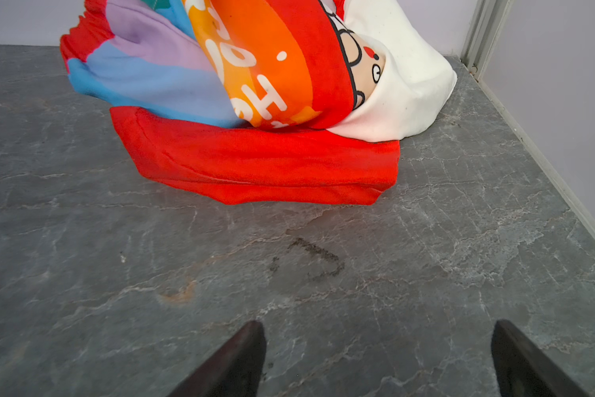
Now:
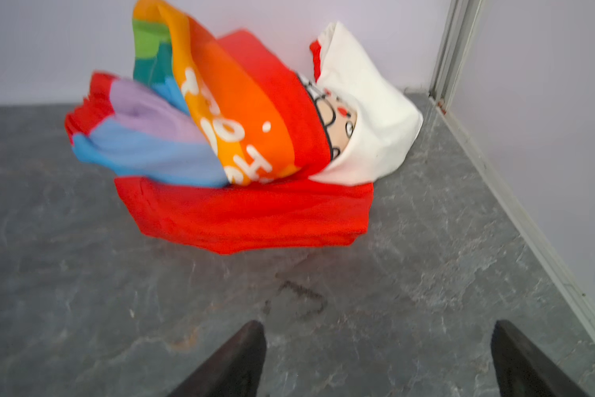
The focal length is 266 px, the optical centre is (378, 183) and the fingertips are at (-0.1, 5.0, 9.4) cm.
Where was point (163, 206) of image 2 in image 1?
[160, 137]
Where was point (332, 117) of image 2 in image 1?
[358, 55]
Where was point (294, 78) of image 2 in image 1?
[316, 4]
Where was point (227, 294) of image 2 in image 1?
[230, 247]
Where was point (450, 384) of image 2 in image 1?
[491, 370]
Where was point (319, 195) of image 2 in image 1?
[339, 146]
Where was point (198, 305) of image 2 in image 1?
[196, 256]
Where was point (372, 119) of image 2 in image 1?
[401, 71]
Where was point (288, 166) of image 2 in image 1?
[304, 107]
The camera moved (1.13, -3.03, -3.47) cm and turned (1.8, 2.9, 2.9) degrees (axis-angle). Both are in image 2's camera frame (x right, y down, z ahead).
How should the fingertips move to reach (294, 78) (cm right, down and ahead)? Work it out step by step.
In image 1: (316, 4)
Lens distortion: small
Corrected for the turn = (316, 4) rotated by (-1.8, -2.9, -2.9) degrees = (294, 17)
Shift in y = 17 - 78 = -61 px
Pixels from centre = 17 - 183 = -166 px
Depth = (focal length × move down - pixels from centre × move ahead) / shift = (266 × (-3.03) - (-166) × (-3.47)) / (-61) = (-805.98 - 576.02) / (-61) = -1382 / (-61) = 22.7 cm
Right of the camera ≈ -7.1 cm
Down from the camera ≈ -8.4 cm
From the fingertips = (right, down, depth) - fingertips = (-7.1, -8.4, 22.7) - (-0.1, 5.0, 9.4) = (-7.0, -13.4, 13.3) cm
Between the fingers? no
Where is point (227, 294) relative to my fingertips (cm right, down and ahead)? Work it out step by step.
In image 1: (230, 247)
Lens distortion: small, but non-square pixels can throw off triangulation
Depth ≈ 21.1 cm
Right of the camera ≈ -12.0 cm
Down from the camera ≈ 8.2 cm
From the fingertips = (right, down, depth) - fingertips = (-12.0, 8.2, 21.1) - (-0.1, 5.0, 9.4) = (-11.9, 3.2, 11.7) cm
Between the fingers? no
